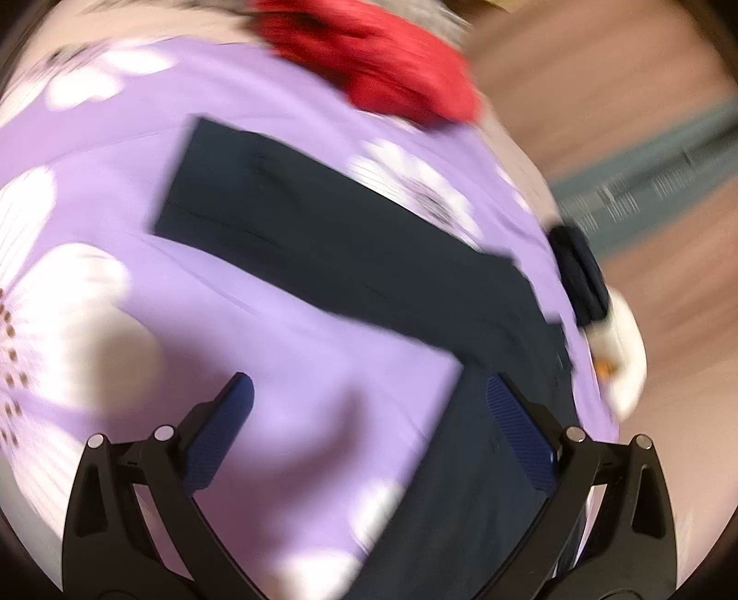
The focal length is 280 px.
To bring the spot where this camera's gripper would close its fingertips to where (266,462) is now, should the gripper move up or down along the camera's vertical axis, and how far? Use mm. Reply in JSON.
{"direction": "down", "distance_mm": 66}

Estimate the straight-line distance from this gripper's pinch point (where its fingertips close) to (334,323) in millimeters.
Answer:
96

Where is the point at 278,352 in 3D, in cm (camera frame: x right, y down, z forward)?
(-6.1, 4.0, 18.1)

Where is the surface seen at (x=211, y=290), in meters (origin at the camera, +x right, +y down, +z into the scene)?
(-0.102, -0.003, 0.164)

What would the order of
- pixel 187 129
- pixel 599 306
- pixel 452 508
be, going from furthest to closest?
pixel 599 306
pixel 452 508
pixel 187 129

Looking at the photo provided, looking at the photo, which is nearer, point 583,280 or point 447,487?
point 447,487

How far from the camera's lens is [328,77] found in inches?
14.37

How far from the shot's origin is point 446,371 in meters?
0.28

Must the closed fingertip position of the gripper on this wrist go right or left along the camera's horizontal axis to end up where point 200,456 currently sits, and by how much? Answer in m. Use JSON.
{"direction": "left", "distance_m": 0.051}

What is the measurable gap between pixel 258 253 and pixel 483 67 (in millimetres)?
1534

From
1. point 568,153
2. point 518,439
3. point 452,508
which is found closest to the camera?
point 518,439

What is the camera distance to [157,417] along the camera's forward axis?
0.355 feet

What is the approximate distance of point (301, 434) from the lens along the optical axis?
16.6 centimetres

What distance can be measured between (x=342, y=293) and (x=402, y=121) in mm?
427

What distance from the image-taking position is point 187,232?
0.15 meters

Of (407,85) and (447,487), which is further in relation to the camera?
(407,85)

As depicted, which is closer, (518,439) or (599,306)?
(518,439)

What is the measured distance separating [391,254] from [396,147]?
25.1cm

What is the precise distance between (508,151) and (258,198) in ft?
3.51

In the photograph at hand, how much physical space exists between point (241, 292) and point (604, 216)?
1.50 metres

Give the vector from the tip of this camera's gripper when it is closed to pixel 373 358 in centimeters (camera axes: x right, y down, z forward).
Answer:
(0.4, 1.9, 10.3)

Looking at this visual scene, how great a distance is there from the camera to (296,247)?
0.669ft

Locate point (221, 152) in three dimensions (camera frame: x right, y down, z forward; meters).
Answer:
(-0.121, -0.116, 0.188)

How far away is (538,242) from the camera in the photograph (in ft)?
2.05

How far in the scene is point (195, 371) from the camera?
136 millimetres

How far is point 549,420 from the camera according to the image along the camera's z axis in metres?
0.07

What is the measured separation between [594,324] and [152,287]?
87.7 centimetres
